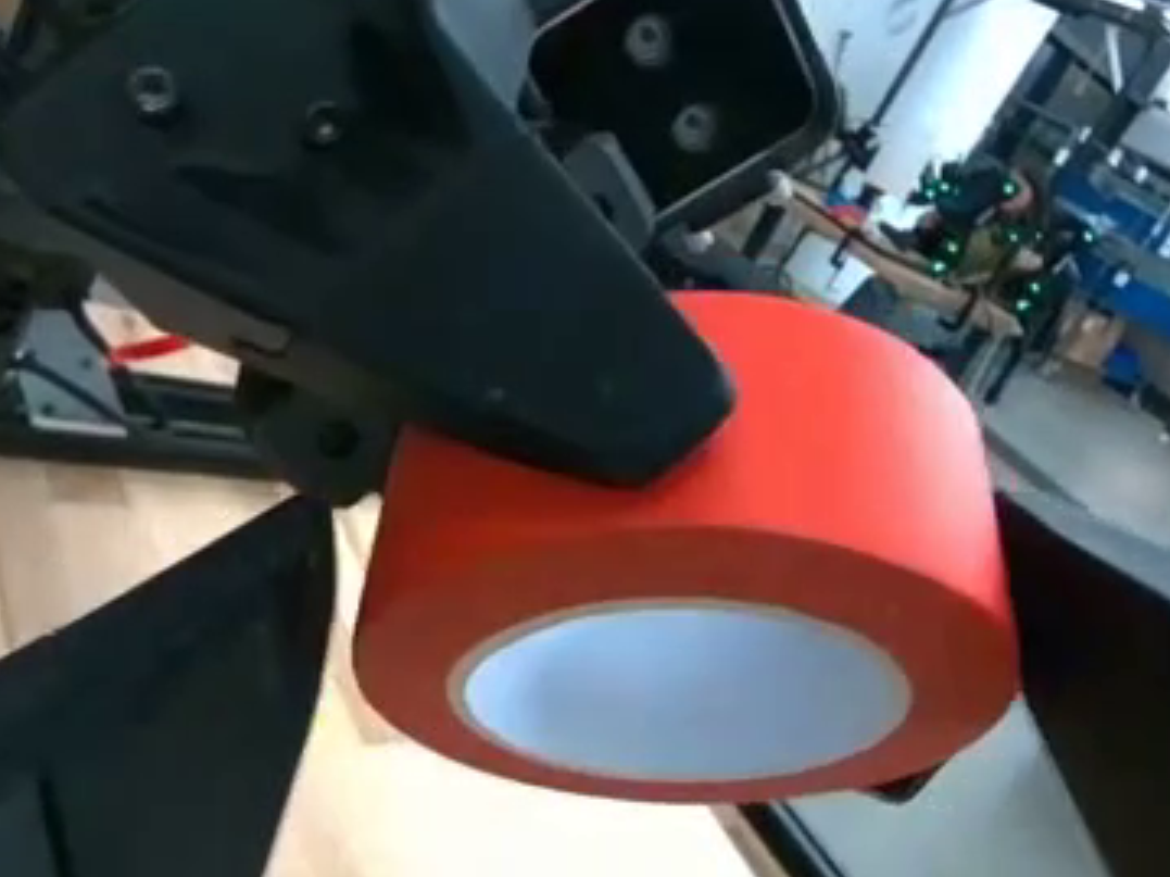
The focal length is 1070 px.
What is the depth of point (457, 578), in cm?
8.9
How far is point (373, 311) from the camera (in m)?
0.096
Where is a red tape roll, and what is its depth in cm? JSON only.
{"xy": [718, 637], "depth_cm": 11.2}
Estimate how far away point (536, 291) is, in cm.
9.1
